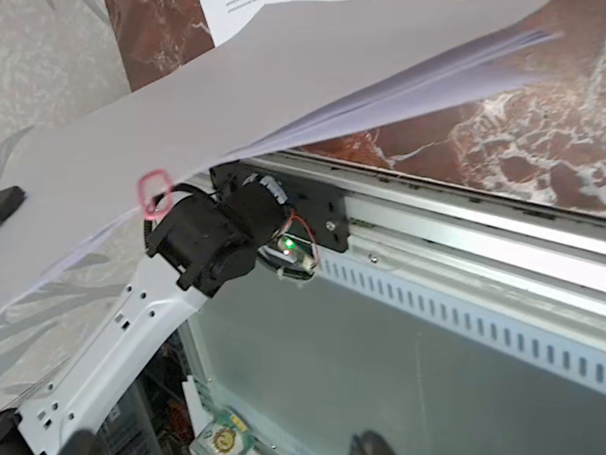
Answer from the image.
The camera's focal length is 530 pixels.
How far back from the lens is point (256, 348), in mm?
Looks like 828 mm.
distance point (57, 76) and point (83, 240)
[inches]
About 25.8 in, straight-line.
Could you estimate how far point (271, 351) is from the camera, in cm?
Point (271, 351) sits about 80.2 cm away.
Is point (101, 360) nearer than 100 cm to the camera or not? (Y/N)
Y
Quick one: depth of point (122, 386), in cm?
Point (122, 386) sits about 49.8 cm away.
